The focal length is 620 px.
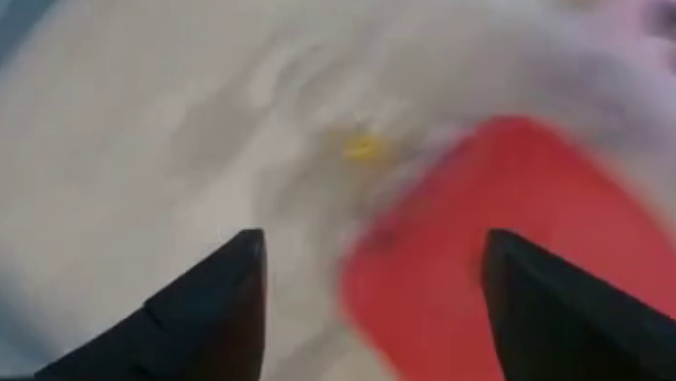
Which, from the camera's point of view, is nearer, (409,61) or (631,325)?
(631,325)

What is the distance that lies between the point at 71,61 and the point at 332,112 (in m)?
0.14

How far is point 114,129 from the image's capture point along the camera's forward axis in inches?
12.57

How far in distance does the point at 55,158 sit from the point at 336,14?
0.17 m

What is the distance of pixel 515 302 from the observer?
94mm

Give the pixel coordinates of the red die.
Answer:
(440,287)

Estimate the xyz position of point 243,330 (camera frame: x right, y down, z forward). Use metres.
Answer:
(-0.013, 0.019, 0.085)

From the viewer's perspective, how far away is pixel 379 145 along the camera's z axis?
32.1 centimetres

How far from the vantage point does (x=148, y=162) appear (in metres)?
0.32

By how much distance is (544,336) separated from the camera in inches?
3.35

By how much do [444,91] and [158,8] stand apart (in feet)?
0.52

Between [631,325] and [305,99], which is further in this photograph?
[305,99]

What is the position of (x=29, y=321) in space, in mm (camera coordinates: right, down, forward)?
(-166, 70, 327)

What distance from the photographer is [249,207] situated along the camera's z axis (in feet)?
1.06

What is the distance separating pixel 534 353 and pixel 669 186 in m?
0.28

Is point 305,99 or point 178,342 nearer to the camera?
point 178,342

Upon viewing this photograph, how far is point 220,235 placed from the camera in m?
0.32

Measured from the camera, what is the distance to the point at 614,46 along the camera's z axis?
1.051 ft
